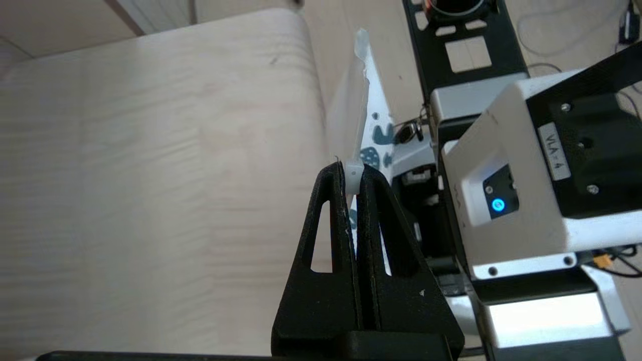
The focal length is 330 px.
**Work out how far point (219, 226) is from the camera's viewpoint. In mm, please. A rough figure will do. Digits only.**
304

**Camera-to-point (83, 18) range, in mm? A rough figure will do. Digits only.**
328

**Any idea how far point (208, 189) is from point (219, 226), in mm? A rough figure will do. Digits only.**
39

